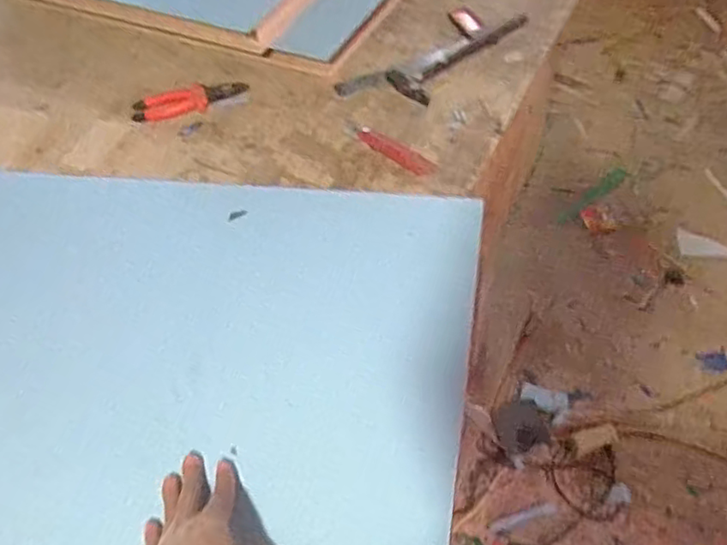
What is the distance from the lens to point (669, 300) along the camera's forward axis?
5.441 ft

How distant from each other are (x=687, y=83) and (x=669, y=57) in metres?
0.148

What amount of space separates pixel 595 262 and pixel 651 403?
45.3 centimetres

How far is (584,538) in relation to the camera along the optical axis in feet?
4.198

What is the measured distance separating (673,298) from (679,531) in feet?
2.037

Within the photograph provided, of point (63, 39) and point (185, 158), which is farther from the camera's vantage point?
point (63, 39)

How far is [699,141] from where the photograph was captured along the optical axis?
194.3 centimetres

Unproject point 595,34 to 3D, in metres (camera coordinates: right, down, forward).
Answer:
(0.843, -0.864, 2.249)

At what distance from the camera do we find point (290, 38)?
1.084m

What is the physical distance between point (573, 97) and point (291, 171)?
1525 mm

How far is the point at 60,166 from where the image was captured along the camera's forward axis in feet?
3.280

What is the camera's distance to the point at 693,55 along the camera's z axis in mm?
2117

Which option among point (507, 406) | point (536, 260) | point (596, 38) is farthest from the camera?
point (596, 38)

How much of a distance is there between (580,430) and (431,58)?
90.6 cm

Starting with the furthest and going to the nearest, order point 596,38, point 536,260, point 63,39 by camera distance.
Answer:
point 596,38 > point 536,260 > point 63,39

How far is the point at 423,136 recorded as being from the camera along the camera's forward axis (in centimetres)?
94.6

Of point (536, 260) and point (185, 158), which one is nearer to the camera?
point (185, 158)

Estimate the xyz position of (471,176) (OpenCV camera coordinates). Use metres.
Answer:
(0.153, -0.136, 0.887)

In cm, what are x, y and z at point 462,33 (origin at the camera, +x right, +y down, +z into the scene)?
(17.1, -41.2, 107.5)

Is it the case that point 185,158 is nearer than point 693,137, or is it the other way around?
point 185,158

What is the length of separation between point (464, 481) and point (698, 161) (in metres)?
1.259

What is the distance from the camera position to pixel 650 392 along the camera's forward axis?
1.496m

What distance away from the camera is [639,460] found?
4.477ft
